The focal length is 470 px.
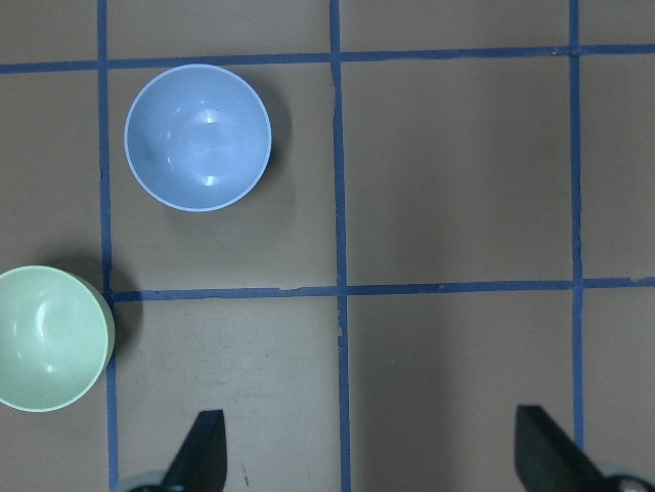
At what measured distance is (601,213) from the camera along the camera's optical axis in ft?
1.589

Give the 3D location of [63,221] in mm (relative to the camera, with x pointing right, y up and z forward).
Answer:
(-276, 27, 492)

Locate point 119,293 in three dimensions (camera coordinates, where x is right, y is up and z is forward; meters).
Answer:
(-0.219, -0.047, 0.492)

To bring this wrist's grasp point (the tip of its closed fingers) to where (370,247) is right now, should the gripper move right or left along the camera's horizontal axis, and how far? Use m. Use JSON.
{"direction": "right", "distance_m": 0.029}

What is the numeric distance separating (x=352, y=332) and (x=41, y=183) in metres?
0.357

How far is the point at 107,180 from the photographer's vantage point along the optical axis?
49.1cm

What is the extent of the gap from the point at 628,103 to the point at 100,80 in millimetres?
543

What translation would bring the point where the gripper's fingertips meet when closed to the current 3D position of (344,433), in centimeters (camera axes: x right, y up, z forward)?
(0.2, -13.3, 32.9)

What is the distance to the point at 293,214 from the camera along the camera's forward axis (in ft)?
1.602

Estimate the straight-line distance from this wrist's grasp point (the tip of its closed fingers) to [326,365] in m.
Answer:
0.335

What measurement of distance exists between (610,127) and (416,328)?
0.285 m

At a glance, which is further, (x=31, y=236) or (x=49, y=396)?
(x=31, y=236)

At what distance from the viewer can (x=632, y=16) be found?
48.2cm

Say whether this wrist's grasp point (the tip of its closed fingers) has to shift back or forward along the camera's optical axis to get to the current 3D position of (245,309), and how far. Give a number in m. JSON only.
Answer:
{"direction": "forward", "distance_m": 0.329}

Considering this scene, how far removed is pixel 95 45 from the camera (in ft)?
1.606

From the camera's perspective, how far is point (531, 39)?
1.585 feet

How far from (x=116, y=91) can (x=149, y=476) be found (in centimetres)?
39.9

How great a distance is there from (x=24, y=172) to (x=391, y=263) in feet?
1.288

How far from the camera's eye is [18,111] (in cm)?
49.1

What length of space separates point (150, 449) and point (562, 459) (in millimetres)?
475

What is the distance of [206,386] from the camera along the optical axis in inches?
19.33

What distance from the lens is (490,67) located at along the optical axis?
0.484 m

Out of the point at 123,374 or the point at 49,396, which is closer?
the point at 49,396

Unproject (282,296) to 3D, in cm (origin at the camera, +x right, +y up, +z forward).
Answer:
(-4.9, -5.0, 48.9)

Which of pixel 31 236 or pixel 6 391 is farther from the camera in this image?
pixel 31 236
